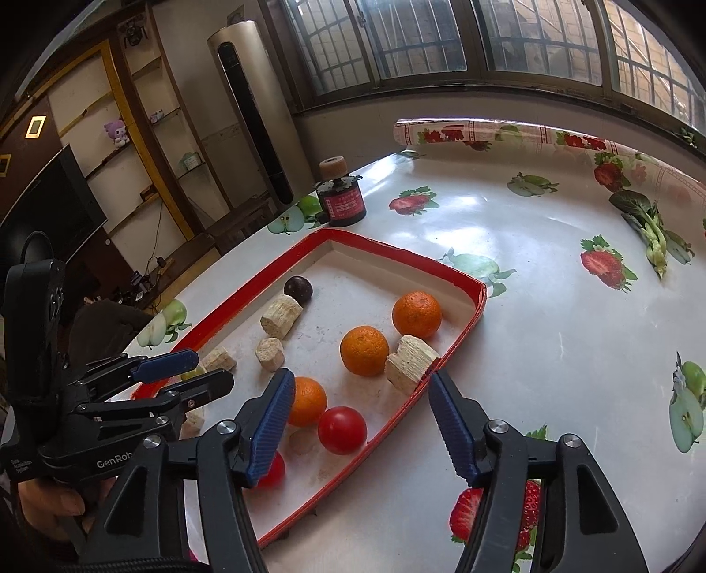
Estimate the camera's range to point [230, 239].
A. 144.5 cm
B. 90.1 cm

A

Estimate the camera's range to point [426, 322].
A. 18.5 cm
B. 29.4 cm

A

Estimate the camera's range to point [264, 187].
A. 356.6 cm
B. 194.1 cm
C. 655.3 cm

B

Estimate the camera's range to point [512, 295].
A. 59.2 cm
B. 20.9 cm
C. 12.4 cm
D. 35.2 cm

B

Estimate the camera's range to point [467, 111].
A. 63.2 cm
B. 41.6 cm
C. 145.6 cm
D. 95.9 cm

D

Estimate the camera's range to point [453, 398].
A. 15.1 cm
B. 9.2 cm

B

